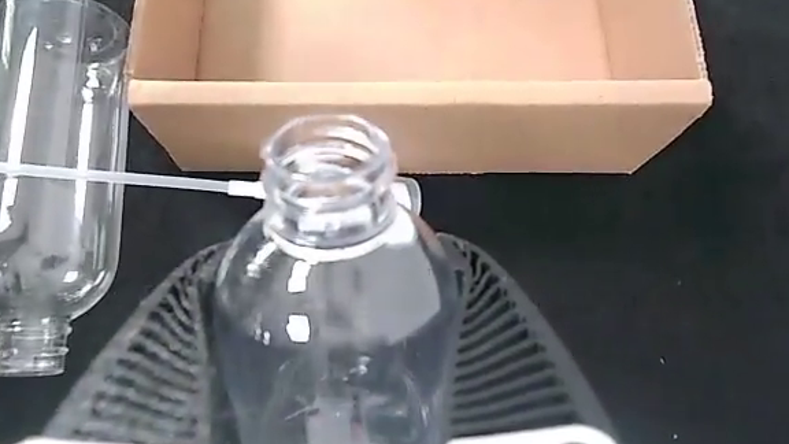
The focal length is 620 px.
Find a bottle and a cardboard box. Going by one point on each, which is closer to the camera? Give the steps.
Bottle: at (39, 239), depth ≈ 17.3 cm
Cardboard box: at (514, 29), depth ≈ 23.1 cm
Depths: 17.3 < 23.1
Answer: bottle
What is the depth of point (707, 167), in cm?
21.3
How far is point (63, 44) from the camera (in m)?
0.192
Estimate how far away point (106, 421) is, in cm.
8.4
